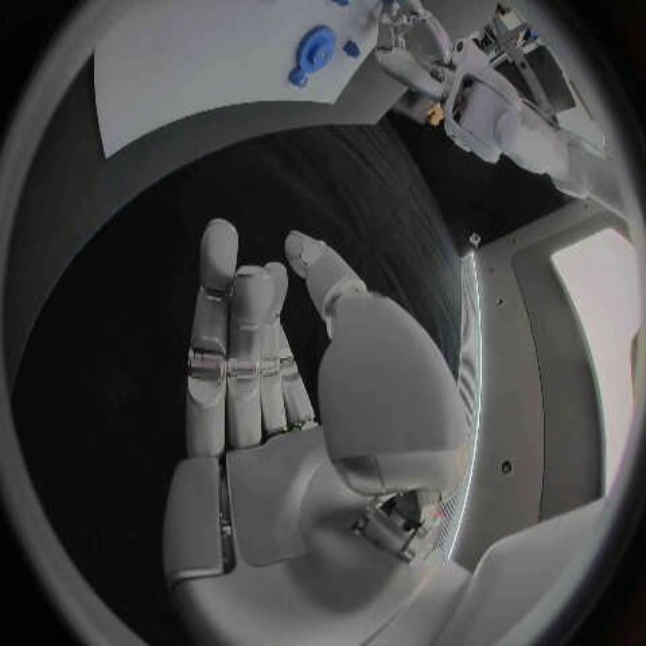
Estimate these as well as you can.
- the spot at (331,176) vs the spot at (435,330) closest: spot at (331,176)
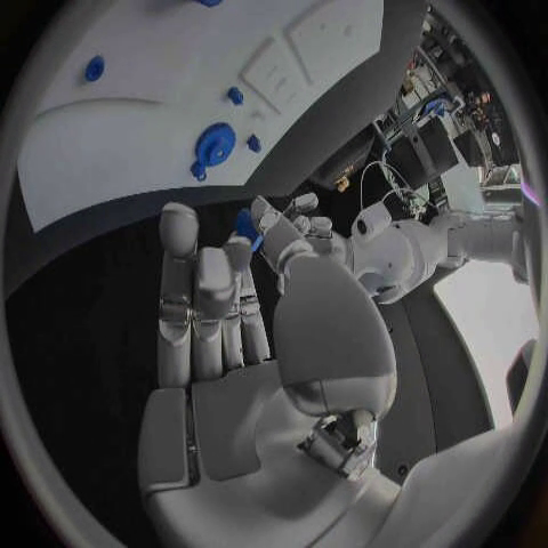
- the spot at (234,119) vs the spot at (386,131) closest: spot at (234,119)
